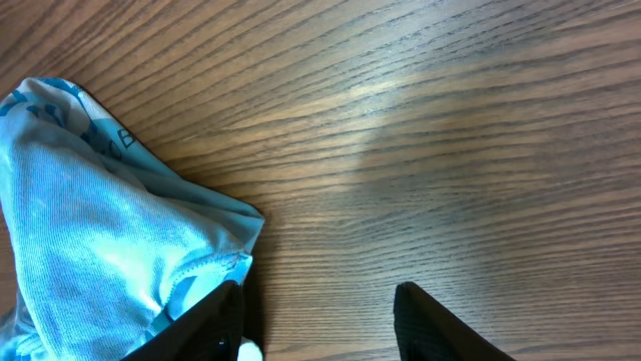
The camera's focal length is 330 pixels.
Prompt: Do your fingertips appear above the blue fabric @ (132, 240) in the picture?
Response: No.

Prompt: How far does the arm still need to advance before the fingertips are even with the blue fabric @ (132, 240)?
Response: I'd say 74 mm.

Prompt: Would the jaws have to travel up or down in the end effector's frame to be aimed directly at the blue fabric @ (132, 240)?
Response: It's down in the gripper's frame.

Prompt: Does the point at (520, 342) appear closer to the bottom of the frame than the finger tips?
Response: Yes.

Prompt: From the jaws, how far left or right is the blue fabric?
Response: Roughly 101 mm left.

